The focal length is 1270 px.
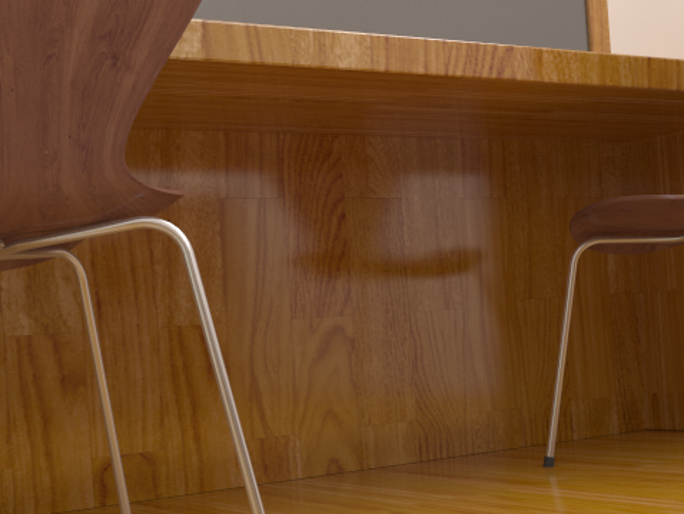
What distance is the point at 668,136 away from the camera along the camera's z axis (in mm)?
2383

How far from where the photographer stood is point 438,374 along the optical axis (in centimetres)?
219

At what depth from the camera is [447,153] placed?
224cm

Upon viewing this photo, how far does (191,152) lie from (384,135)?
0.36m

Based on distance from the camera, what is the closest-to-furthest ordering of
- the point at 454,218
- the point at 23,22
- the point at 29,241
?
1. the point at 23,22
2. the point at 29,241
3. the point at 454,218

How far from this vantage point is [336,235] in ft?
6.91

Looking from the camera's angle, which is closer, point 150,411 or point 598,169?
point 150,411

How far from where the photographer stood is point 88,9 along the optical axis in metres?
1.20

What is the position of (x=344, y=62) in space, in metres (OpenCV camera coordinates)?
(0.00, -0.24, 1.60)

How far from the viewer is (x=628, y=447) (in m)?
2.15

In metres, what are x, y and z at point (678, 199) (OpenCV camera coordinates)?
(0.47, -0.08, 1.77)

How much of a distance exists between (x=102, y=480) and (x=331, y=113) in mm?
639

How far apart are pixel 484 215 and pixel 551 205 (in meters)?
0.16

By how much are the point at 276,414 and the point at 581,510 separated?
0.65 meters

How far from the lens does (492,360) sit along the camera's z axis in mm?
2257

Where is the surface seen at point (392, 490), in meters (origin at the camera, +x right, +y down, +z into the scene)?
(0.07, 0.33, 1.80)

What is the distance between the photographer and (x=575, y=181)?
2.40 m

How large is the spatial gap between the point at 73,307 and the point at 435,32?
87 centimetres

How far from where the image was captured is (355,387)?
2.10 meters

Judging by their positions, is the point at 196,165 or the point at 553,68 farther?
the point at 196,165

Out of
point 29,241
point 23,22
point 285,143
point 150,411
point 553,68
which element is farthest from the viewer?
point 285,143

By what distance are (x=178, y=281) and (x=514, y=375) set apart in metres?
0.68

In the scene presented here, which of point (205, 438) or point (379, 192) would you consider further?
point (379, 192)
